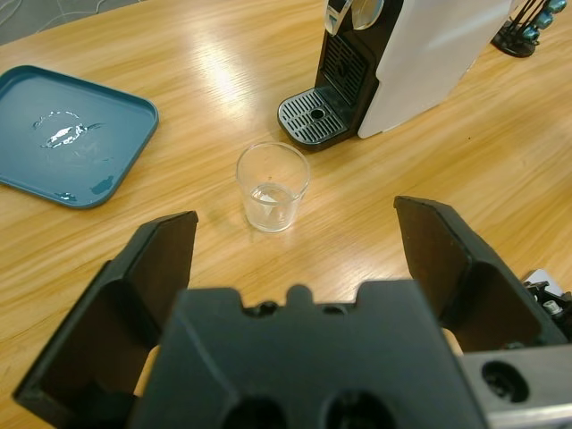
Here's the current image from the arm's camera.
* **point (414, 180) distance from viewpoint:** 15 in.
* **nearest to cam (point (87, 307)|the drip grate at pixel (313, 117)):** Point (87, 307).
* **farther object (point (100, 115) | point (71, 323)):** Point (100, 115).
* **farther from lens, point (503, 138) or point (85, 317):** Point (503, 138).
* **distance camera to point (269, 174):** 14 in.
